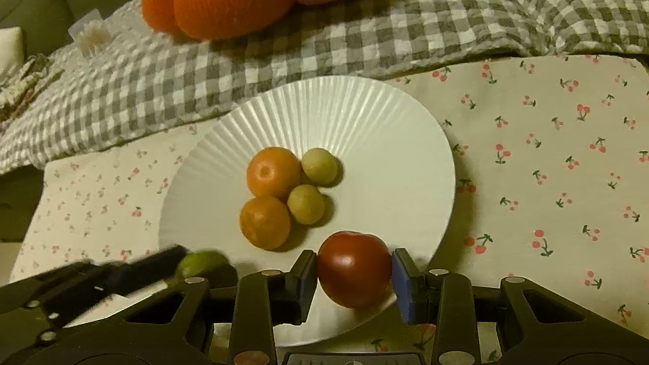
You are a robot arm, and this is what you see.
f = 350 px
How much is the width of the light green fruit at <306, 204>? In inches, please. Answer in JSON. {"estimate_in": 1.0}
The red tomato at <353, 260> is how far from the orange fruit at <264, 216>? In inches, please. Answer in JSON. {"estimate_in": 4.1}
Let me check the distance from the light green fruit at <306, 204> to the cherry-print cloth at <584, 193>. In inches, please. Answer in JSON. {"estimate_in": 7.8}
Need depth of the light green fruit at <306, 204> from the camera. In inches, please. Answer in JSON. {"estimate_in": 9.1}
